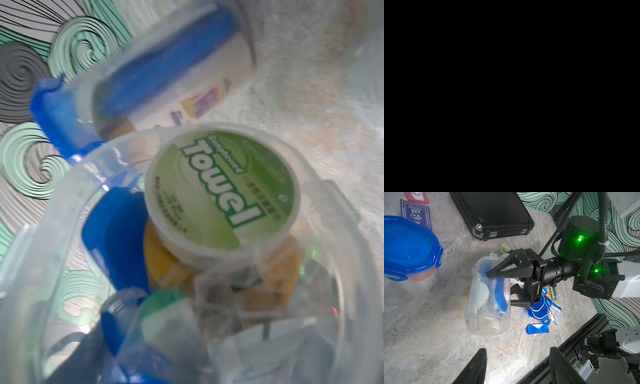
The open tumbler at (x=486, y=308) appears at a camera distance of 0.157 metres.
Along the camera's viewing axis, the lidded tumbler at (x=399, y=246) is 0.159 metres out.
The z-distance from the camera to point (x=446, y=348) is 0.255 metres.
